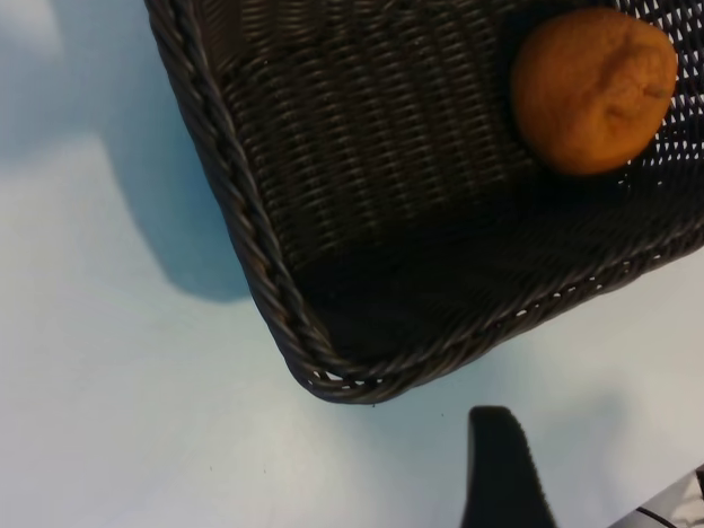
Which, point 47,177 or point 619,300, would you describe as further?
point 619,300

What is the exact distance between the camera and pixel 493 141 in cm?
32.8

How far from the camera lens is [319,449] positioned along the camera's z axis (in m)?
0.326

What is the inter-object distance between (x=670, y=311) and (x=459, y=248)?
0.179m

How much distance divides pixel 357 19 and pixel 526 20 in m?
0.102

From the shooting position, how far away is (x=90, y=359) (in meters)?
0.280

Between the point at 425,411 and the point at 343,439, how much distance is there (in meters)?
0.052

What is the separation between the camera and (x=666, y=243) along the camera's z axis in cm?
27.4

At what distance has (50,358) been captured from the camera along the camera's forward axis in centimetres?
27.3

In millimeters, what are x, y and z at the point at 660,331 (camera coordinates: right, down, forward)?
(206, 45, 391)

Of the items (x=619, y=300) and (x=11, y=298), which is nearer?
(x=11, y=298)

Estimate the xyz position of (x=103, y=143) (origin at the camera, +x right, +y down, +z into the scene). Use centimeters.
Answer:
(-11.6, -5.6, 27.4)

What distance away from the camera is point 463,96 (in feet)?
1.051

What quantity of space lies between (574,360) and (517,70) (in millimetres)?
180

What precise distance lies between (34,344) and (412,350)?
172 mm

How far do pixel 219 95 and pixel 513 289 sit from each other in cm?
14.7

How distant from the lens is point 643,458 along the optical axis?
39.4 cm

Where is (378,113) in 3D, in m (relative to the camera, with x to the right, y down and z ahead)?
(0.014, -0.079, 0.305)

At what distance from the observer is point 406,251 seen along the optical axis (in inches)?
12.30

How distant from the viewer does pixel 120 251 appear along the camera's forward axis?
28.1 centimetres
